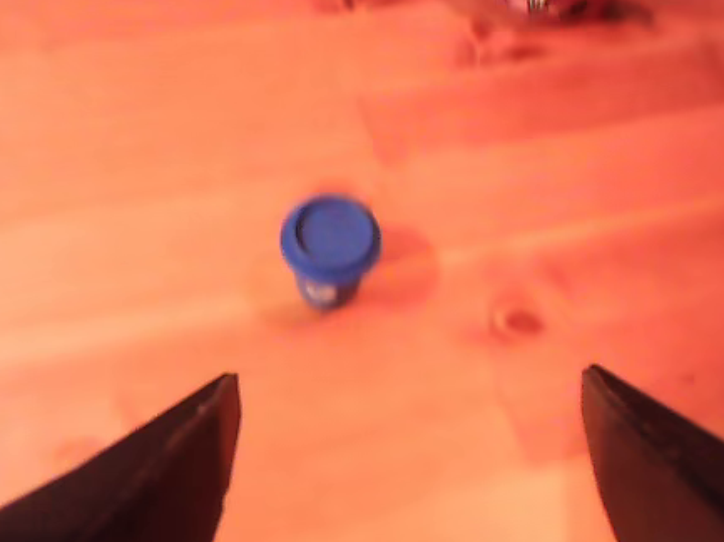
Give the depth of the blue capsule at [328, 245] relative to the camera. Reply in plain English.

Roughly 10.5 inches from the viewpoint.

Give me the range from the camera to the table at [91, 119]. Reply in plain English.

Maybe 13.1 inches.

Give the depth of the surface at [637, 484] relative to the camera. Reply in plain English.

About 4.1 inches.

